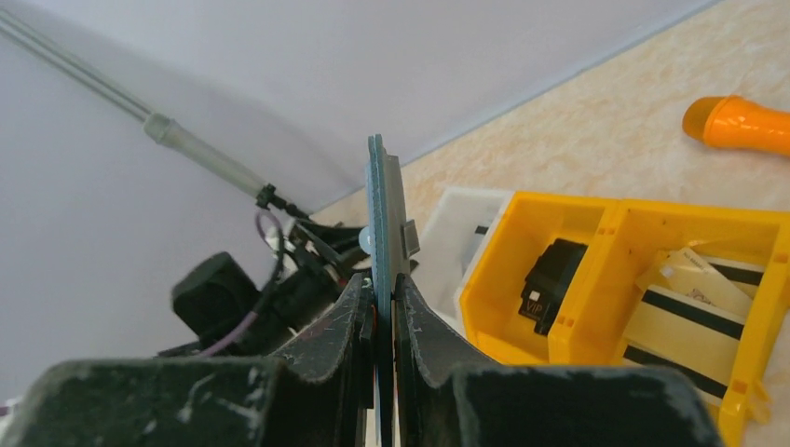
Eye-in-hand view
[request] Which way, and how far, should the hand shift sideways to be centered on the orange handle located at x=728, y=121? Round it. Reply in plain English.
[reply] To be in line with the orange handle located at x=728, y=121, the fingertips should slide 12 in right.
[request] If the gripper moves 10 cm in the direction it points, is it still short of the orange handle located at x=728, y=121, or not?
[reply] Yes.
